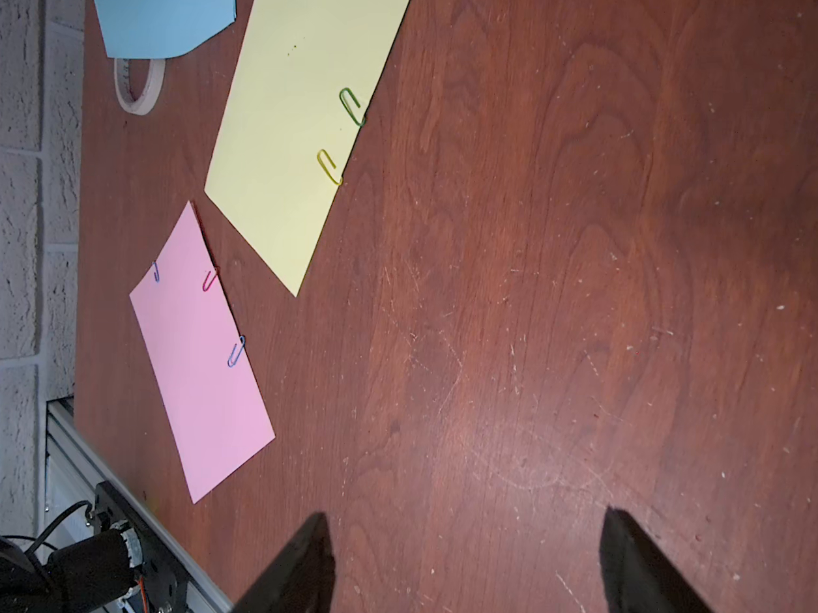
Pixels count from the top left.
> Which horizontal and vertical shift centers the end effector on the yellow sheet seen at (330, 9) in inches? A rough figure will do. Just the number. Use signs: + is right and up.
-4, 4
> Along the approach vector, what's the offset from the TCP to the yellow sheet seen at (330, 9) in inches? A rough figure will do. Just the number.
10
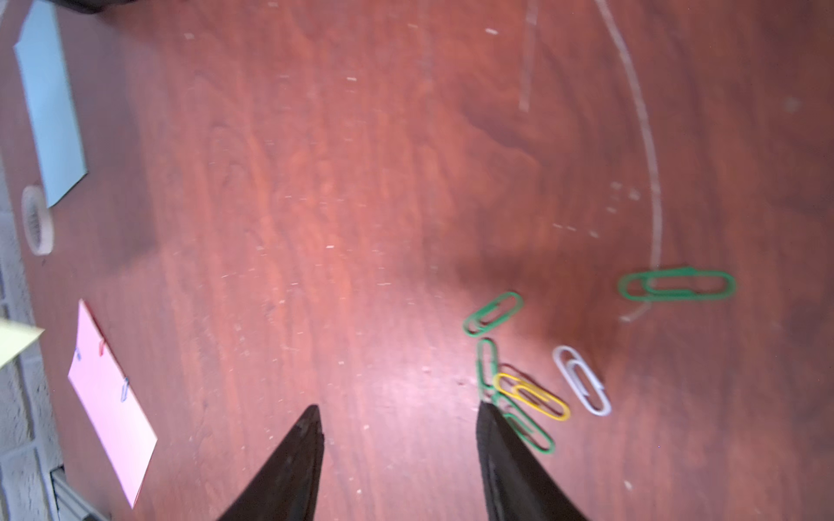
> Which horizontal and vertical shift centers the end effector on the green paperclip seen at (656, 295) in inches? A rough figure will do. Just the number. Count right and up as positive.
3, 1
> Along the approach vector, what's the offset from the TCP to the yellow paperclip seen at (525, 386) in inches? A rough figure will do. Just the number.
1
